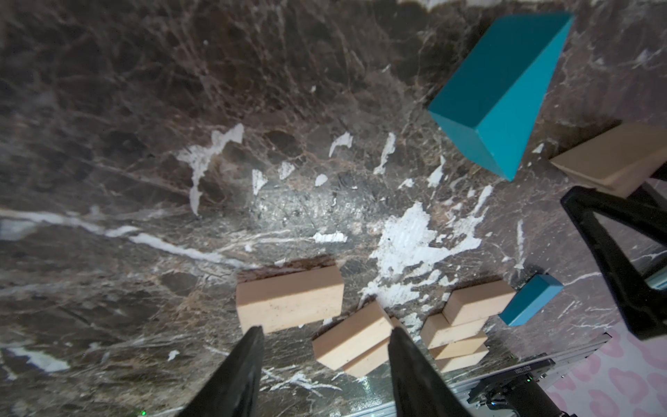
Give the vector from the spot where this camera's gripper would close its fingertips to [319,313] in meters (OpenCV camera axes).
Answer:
(-0.004, 0.009, 0.046)

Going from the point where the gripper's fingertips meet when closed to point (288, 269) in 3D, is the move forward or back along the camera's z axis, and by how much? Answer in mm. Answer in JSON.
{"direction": "forward", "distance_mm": 41}

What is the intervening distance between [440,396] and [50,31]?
0.464 ft

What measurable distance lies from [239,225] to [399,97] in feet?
0.297

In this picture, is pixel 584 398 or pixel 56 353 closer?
pixel 56 353

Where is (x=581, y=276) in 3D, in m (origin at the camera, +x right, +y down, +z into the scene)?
(0.304, 0.076, 0.277)

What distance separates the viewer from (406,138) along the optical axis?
0.112m

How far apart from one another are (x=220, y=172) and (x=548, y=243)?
0.272 meters

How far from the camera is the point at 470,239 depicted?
17.1 centimetres

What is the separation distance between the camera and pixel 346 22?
3.21 inches

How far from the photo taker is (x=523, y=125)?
0.089 meters

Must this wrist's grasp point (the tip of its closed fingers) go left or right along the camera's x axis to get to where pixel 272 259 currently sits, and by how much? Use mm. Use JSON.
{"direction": "left", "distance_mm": 30}

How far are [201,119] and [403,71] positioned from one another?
81 mm

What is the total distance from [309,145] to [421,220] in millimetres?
87

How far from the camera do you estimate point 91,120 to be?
0.249 ft

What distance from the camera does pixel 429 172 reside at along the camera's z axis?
12.7 cm

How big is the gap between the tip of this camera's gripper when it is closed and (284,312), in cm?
4.3

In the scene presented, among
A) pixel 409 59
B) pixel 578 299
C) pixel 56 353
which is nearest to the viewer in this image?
pixel 409 59

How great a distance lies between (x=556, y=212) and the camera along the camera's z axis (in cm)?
18.5

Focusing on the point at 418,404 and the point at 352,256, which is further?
the point at 352,256

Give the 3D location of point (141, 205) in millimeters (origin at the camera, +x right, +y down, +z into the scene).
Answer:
(-74, -1, 94)

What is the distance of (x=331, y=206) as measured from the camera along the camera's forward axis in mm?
121

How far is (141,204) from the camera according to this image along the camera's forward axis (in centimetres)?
9.4

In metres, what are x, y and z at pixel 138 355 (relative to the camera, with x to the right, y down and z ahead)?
(-0.111, 0.081, 0.138)

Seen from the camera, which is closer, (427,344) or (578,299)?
(427,344)

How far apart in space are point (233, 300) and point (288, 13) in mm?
131

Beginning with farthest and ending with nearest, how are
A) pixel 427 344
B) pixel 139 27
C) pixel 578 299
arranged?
pixel 578 299, pixel 427 344, pixel 139 27
